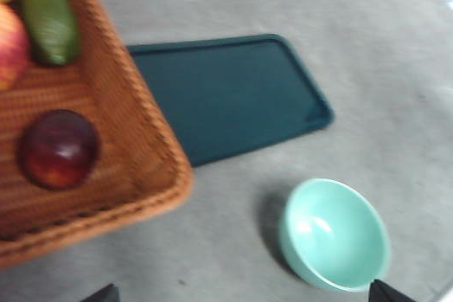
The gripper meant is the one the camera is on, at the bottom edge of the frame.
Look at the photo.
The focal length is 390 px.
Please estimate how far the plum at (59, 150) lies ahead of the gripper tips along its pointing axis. Approximately 0.194 metres
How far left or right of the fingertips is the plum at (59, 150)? 0.145 metres left
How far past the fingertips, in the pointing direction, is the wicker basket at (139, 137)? Approximately 0.260 metres
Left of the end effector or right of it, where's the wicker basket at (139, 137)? Left
